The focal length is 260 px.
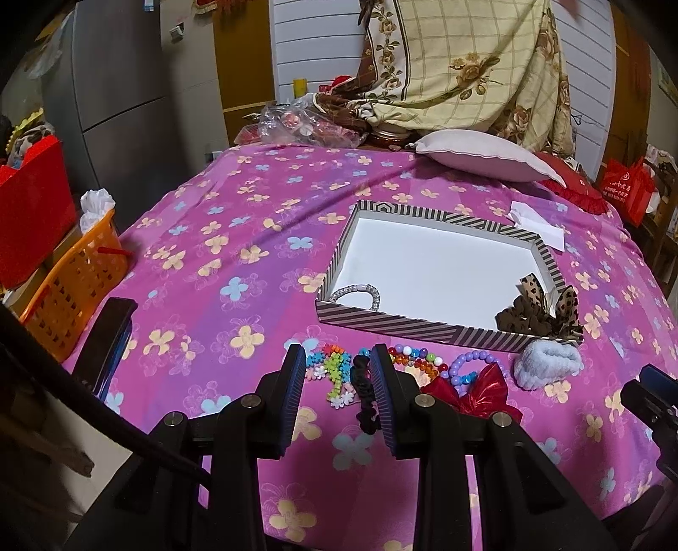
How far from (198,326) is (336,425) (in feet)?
0.67

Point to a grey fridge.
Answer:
(114, 98)

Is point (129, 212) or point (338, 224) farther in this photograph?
point (129, 212)

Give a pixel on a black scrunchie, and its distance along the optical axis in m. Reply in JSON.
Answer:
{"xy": [363, 393], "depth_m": 0.217}

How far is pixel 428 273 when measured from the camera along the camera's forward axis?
0.34m

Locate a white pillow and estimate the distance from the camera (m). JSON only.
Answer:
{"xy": [483, 155], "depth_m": 0.485}

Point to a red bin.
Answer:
(29, 221)

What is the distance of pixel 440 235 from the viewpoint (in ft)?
1.31

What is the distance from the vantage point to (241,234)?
406mm

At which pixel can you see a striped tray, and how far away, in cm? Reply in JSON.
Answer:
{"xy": [406, 327], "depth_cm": 25.7}

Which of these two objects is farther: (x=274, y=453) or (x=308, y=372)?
(x=308, y=372)

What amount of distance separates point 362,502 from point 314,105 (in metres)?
1.09

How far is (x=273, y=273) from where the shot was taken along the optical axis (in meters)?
0.35

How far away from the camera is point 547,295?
28.1 cm

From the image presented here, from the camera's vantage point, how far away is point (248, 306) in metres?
0.31

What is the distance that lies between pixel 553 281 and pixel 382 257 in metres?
0.27

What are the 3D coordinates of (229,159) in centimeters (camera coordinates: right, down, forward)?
(-32.7, -37.2, 66.4)

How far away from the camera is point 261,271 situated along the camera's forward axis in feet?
1.16

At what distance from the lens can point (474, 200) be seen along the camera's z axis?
50.7cm

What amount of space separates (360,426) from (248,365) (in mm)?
129

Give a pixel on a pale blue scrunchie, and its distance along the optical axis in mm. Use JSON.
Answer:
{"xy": [547, 366], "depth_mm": 186}

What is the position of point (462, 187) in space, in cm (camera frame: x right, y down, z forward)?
(29.9, -23.7, 55.2)

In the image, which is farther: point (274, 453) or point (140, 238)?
point (140, 238)
